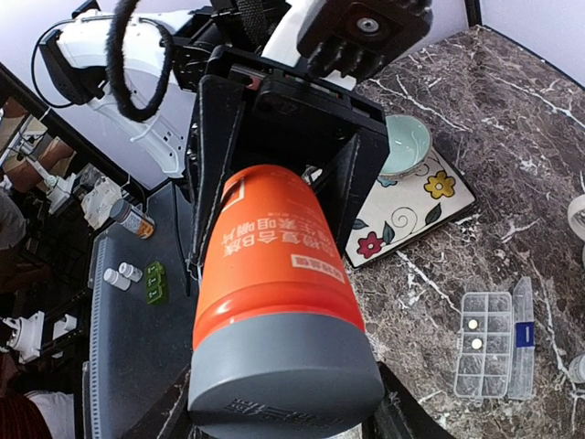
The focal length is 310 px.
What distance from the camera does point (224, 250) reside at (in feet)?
0.311

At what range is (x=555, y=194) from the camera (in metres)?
0.336

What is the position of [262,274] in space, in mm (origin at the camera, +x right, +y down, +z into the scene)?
(-5, 14, 79)

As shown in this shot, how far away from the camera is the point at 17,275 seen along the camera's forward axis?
1.860 meters

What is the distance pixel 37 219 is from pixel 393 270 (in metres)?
3.622

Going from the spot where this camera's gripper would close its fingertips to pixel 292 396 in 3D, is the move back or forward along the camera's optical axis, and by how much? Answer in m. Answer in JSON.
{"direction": "back", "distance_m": 0.030}

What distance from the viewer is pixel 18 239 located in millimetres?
1820

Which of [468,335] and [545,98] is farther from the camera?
[545,98]

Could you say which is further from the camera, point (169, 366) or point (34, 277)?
point (34, 277)

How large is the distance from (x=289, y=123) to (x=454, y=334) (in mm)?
332

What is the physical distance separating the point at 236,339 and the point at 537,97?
64.2 centimetres

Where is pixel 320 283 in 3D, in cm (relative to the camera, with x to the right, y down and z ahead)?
(0.9, 1.6, 7.9)

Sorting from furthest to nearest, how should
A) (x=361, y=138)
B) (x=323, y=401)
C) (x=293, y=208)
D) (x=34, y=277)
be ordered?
(x=34, y=277) → (x=361, y=138) → (x=293, y=208) → (x=323, y=401)

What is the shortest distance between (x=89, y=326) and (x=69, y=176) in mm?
825

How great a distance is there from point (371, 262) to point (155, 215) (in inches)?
21.34

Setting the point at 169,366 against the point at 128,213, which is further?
the point at 128,213

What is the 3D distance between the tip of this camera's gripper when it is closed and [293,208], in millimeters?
58

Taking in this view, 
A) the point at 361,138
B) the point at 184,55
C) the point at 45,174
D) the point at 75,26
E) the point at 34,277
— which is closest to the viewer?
the point at 361,138

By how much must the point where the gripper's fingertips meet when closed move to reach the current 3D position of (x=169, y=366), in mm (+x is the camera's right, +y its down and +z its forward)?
(-204, 207, 398)

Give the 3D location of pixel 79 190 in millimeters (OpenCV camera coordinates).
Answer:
(-820, -119, 1068)

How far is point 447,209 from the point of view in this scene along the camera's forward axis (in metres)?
0.400

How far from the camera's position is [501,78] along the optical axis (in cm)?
47.2

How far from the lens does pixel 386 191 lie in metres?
0.468

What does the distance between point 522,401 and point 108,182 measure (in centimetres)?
104.2

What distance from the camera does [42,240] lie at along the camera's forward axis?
2774 mm

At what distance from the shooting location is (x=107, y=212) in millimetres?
836

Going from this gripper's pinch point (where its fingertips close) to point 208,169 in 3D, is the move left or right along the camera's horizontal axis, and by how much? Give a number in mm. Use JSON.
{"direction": "left", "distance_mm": 31}
